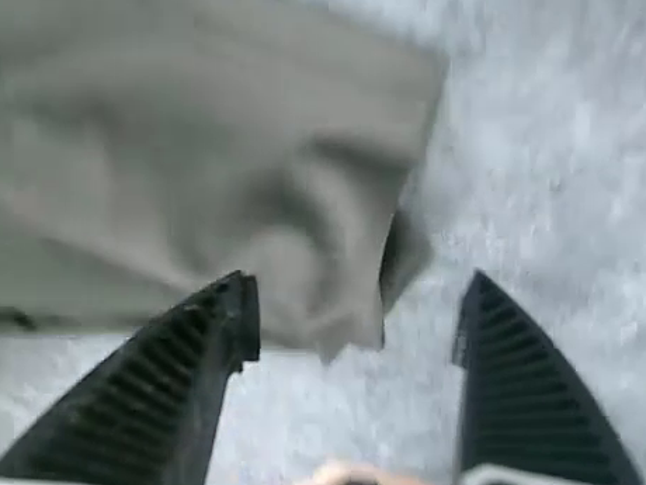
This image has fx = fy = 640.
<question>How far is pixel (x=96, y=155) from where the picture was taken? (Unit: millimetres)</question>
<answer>185 millimetres</answer>
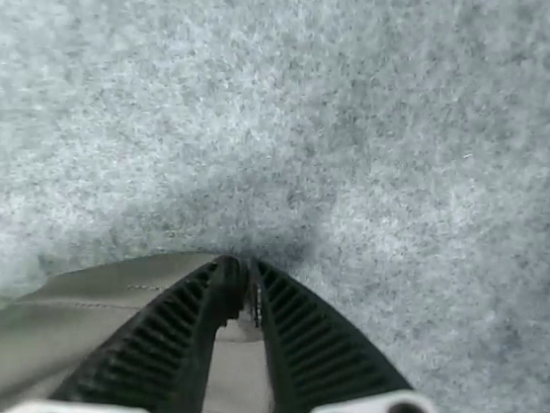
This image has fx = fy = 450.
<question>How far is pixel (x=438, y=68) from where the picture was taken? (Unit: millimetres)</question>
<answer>130 millimetres</answer>
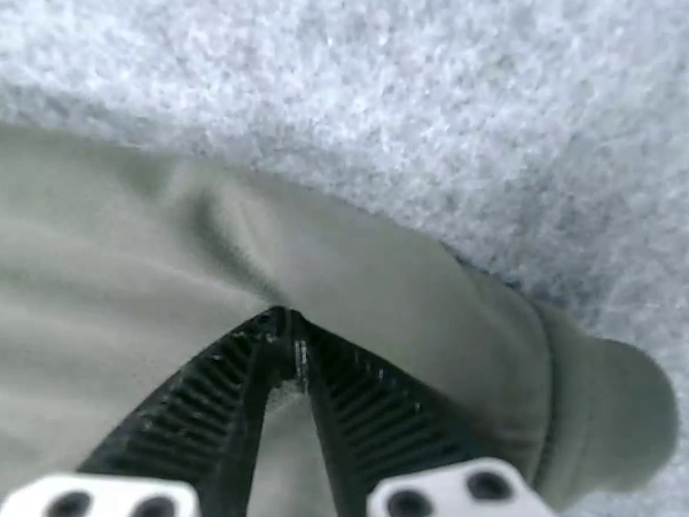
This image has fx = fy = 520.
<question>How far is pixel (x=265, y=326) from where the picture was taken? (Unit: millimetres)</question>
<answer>124 millimetres</answer>
